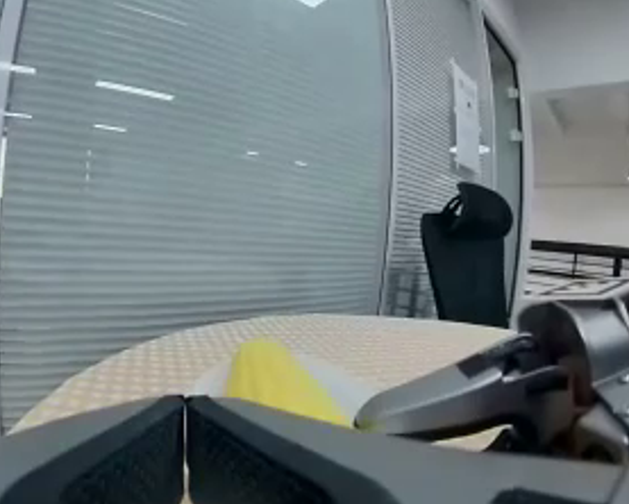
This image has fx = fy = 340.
The spot at pixel [418, 407] and the spot at pixel [194, 232] differ in depth, and the closer of them is the spot at pixel [418, 407].
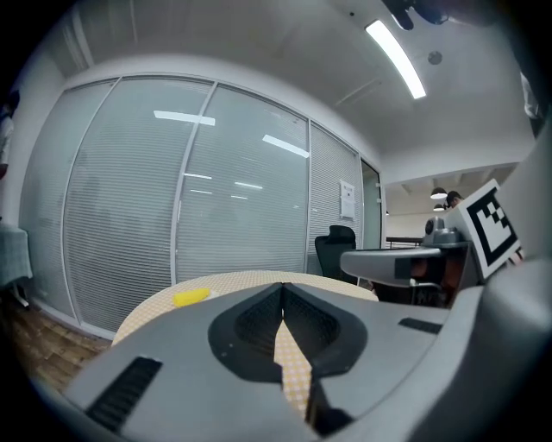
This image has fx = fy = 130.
The spot at pixel [185, 120] and the spot at pixel [224, 120] differ in depth, and the closer of them is the spot at pixel [185, 120].
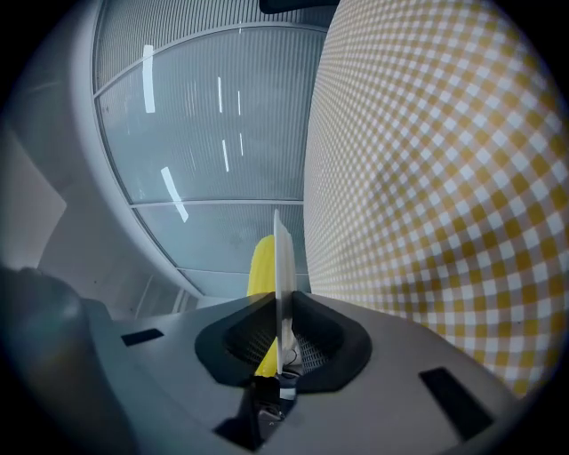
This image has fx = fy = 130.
The spot at pixel [319, 135] and the spot at pixel [230, 219] differ in depth, and the closer of them is the spot at pixel [319, 135].
